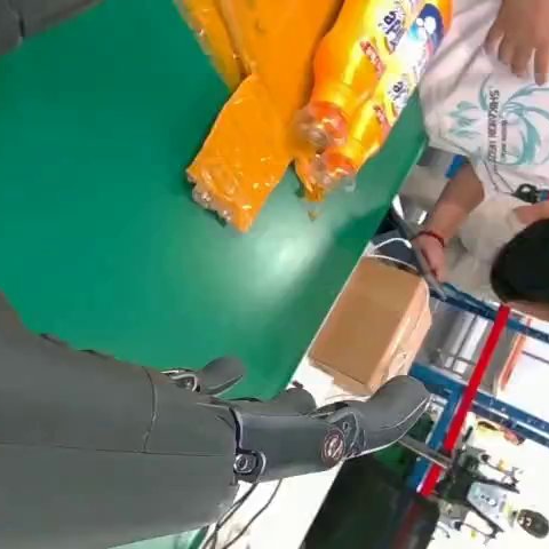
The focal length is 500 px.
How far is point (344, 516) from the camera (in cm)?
194.6
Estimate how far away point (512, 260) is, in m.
1.485
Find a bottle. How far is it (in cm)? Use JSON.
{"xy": [361, 40], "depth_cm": 50.1}
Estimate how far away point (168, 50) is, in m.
0.401
